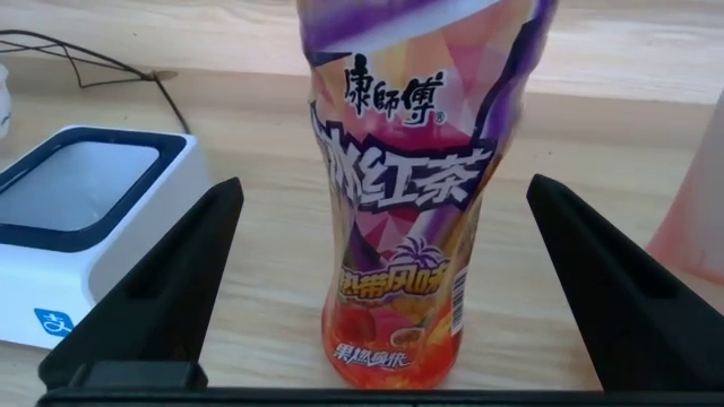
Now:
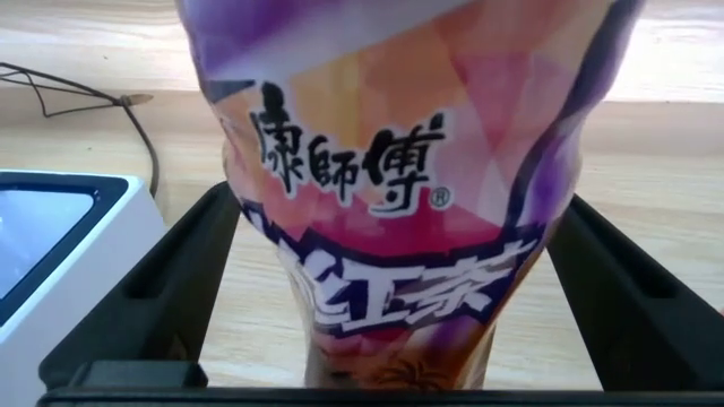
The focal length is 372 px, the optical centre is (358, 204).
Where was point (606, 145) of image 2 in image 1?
[593, 137]
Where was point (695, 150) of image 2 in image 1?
[671, 145]
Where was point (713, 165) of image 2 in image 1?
[684, 159]
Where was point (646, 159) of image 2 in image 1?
[627, 151]
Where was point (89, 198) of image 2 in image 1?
[156, 151]
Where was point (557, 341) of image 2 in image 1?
[530, 289]
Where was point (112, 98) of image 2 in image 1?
[141, 74]
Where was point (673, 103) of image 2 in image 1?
[660, 103]
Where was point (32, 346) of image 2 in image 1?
[124, 255]
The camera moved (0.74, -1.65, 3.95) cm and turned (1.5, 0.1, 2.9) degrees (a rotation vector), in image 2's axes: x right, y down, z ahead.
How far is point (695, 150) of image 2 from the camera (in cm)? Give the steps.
In image 1: (671, 145)
Lens distortion: small
Corrected for the turn = (671, 145) rotated by (-1.5, -0.1, -2.9) degrees = (665, 139)
Shift in x = 665 - 695 = -30 px
Pixels from centre = 665 - 358 = 307 px
Depth = (focal length × move right - pixels from centre × move ahead) / shift = (372 × 0.74 - 307 × 3.95) / (-30) = (275.28 - 1212.65) / (-30) = -937.37 / (-30) = 31.2 cm
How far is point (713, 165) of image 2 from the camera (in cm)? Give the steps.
In image 1: (684, 159)
Lens distortion: small
Corrected for the turn = (684, 159) rotated by (-1.5, -0.1, -2.9) degrees = (679, 153)
Shift in x = 679 - 713 = -34 px
Pixels from centre = 679 - 358 = 321 px
Depth = (focal length × move right - pixels from centre × move ahead) / shift = (372 × 0.74 - 321 × 3.95) / (-34) = (275.28 - 1267.95) / (-34) = -992.67 / (-34) = 29.2 cm
